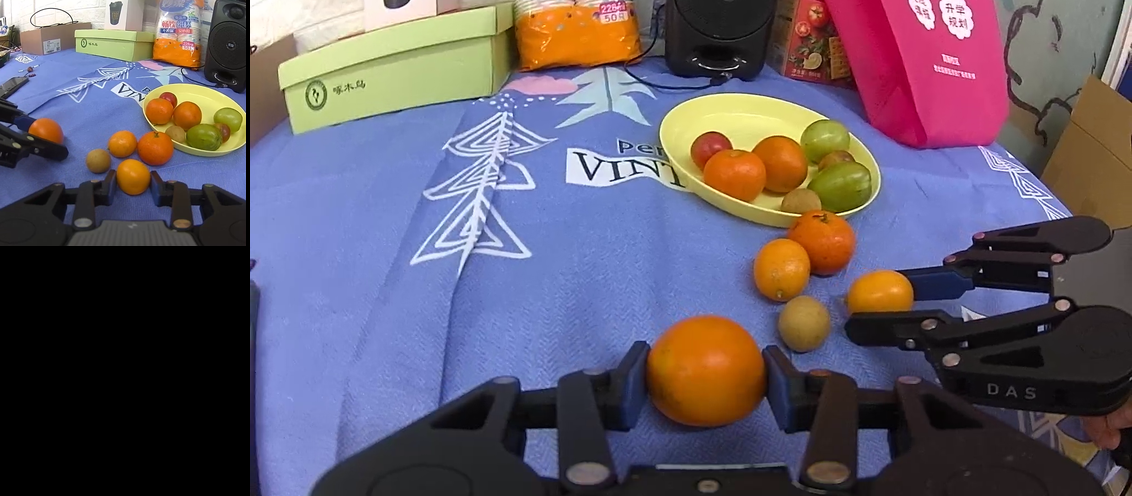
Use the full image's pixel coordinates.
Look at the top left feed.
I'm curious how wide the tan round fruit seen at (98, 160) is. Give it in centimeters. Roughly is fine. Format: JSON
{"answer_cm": 3}
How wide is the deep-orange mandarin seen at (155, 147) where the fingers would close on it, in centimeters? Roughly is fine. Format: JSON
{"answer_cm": 4}
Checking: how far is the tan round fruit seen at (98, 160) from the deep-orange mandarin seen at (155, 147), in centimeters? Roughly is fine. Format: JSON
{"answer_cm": 6}
